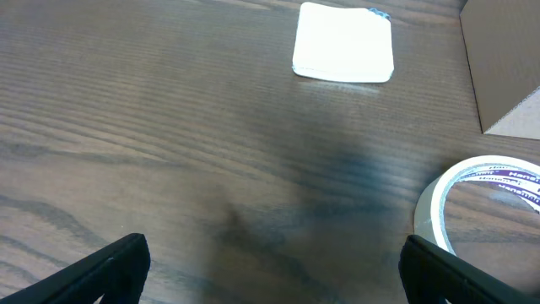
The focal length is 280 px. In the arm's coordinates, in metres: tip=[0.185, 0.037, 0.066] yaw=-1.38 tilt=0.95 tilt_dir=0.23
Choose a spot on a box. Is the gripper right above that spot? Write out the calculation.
Box: pixel (499, 21)
Going straight down, the gripper lands at: (276, 270)
Gap right in the image ≈ 0.160 m
Gap up in the image ≈ 0.160 m
Image right, in the arm's axes = (cos(yaw), sin(yaw)) = (cos(-1.38), sin(-1.38)) = (0.190, -0.982)
Image up, in the arm's axes = (-sin(yaw), cos(yaw)) = (0.982, 0.190)
Move = gap right · image right + gap up · image up = 0.160 · (0.190, -0.982) + 0.160 · (0.982, 0.190) = (0.188, -0.127) m
Goal = tip + move = (0.185, 0.037) + (0.188, -0.127) = (0.373, -0.090) m
Length of the move = √(0.188² + (-0.127)²) = 0.227 m
Lined up (within 0.02 m)? 0.227 ≥ 0.02, so no
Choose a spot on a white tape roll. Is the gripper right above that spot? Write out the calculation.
White tape roll: pixel (509, 172)
Going straight down, the gripper lands at: (276, 270)
Gap right in the image ≈ 0.142 m
Gap up in the image ≈ 0.053 m
Image right, in the arm's axes = (cos(yaw), sin(yaw)) = (cos(-1.38), sin(-1.38)) = (0.190, -0.982)
Image up, in the arm's axes = (-sin(yaw), cos(yaw)) = (0.982, 0.190)
Move = gap right · image right + gap up · image up = 0.142 · (0.190, -0.982) + 0.053 · (0.982, 0.190) = (0.079, -0.129) m
Goal = tip + move = (0.185, 0.037) + (0.079, -0.129) = (0.264, -0.092) m
Length of the move = √(0.079² + (-0.129)²) = 0.151 m
Lined up (within 0.02 m)? 0.151 ≥ 0.02, so no
